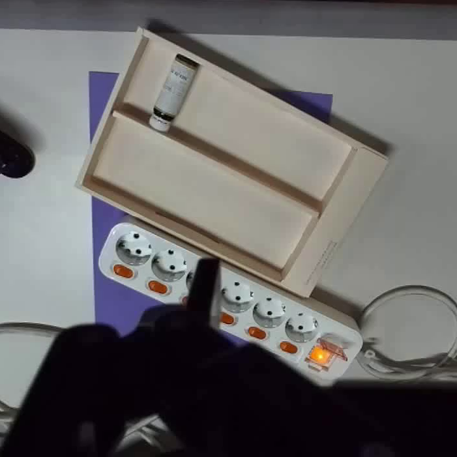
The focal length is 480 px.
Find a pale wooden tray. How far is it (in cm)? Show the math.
Pixel: (348, 216)
Opposite edges: (109, 102), (351, 224)
Size in pixels = √((351 - 109)² + (224 - 102)²) = 271 px
Physical size ≈ 28.8 cm
Depth = focal length × physical size / size in pixels = 480 × 28.8 / 271 = 51.0 cm
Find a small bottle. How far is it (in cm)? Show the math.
Pixel: (174, 89)
Opposite edges: (157, 130), (188, 58)
Size in pixels = √((188 - 157)² + (130 - 58)²) = 78 px
Physical size ≈ 8.0 cm
Depth = focal length × physical size / size in pixels = 480 × 8.0 / 78 = 49.2 cm
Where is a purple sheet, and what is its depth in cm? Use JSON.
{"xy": [122, 308], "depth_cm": 58.7}
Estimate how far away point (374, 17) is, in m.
0.484
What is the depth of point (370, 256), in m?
0.569
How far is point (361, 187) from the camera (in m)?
0.522
